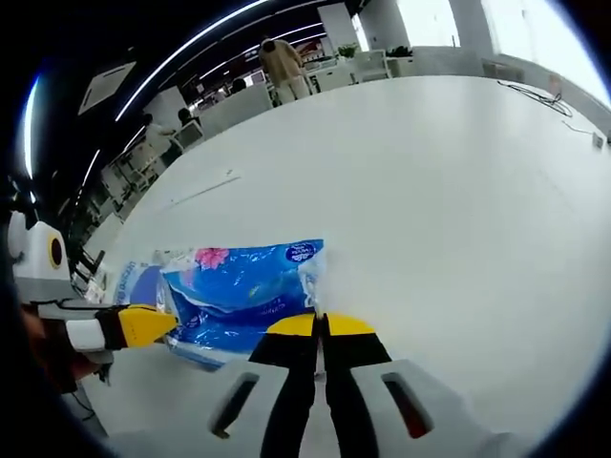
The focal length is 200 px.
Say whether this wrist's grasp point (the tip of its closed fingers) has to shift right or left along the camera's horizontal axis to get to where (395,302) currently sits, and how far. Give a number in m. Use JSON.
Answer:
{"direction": "right", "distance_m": 0.041}

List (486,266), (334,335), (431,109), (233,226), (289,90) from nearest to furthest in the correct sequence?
1. (334,335)
2. (486,266)
3. (233,226)
4. (431,109)
5. (289,90)

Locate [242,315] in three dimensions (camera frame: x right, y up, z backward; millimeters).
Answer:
(-52, -66, -125)

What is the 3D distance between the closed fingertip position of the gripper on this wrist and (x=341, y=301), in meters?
0.007

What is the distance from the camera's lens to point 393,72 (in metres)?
2.172

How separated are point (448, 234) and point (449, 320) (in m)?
0.070

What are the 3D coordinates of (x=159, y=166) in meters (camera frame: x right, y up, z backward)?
(-3.316, 1.171, -3.219)

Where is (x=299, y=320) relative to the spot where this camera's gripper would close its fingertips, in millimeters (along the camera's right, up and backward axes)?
(-20, 1, 27)

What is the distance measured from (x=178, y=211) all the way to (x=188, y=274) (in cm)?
27.4

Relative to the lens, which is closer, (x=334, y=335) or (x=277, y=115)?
(x=334, y=335)

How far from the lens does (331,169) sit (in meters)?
0.254

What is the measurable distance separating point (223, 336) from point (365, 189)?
0.190 meters

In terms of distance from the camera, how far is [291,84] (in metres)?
1.982

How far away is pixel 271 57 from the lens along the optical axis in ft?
5.760

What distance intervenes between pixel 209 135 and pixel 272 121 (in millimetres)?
615

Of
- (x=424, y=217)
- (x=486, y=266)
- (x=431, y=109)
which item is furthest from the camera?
(x=431, y=109)

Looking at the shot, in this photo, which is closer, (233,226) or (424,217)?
(424,217)

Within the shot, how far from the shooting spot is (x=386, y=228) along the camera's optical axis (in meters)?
0.163

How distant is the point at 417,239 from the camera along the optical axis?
0.476 ft

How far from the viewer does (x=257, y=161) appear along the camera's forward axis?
361 millimetres

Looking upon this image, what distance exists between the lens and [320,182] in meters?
0.239

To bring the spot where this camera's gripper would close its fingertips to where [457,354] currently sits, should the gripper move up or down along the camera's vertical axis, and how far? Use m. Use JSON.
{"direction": "down", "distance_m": 0.024}

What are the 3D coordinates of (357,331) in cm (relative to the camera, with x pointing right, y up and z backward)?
(2.0, -5.4, -8.6)

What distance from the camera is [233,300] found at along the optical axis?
130 millimetres

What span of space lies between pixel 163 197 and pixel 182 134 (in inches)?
97.69

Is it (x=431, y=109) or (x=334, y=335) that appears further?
(x=431, y=109)

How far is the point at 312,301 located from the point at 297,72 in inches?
101.31
